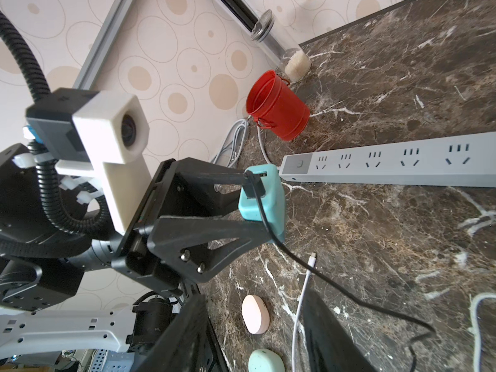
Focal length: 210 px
1. What distance along the pointing axis separates the jaws from the power strip located at (475, 160)?
roughly 0.131 m
2. how far forward along the tool axis is the teal charger located at (274, 203) relative to the finger tips
roughly 0.055 m
3. Must the jaws be moved left so they line up with the teal charger located at (274, 203)?
nope
4. Which way is the power strip located at (475, 160) from the gripper, left or right?
right
5. What vertical offset, in the gripper frame, lies between the teal charger located at (274, 203) and the gripper's approach axis?
0.016 m up
